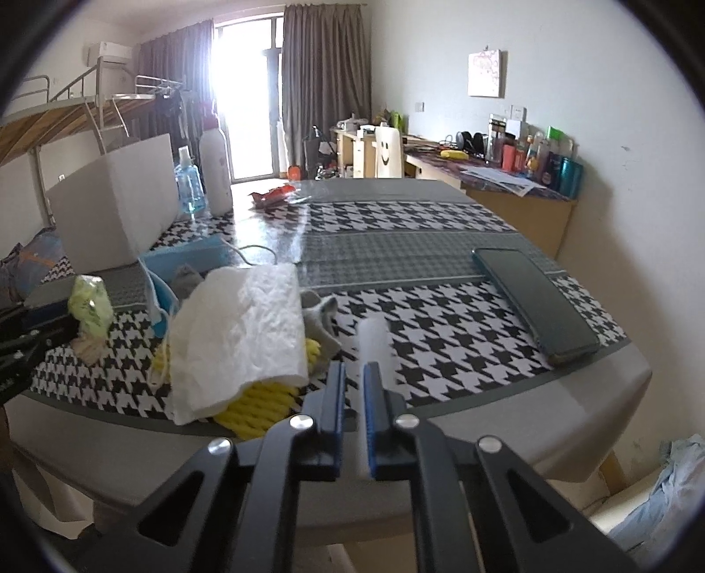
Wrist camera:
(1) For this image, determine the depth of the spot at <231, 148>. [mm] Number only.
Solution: 3129
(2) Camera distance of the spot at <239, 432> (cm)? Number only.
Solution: 12.4
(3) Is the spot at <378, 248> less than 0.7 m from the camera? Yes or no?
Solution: yes
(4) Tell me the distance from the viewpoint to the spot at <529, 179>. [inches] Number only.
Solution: 31.8
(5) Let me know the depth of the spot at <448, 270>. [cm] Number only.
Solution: 26.7
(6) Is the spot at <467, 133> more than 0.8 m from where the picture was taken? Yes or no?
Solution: yes
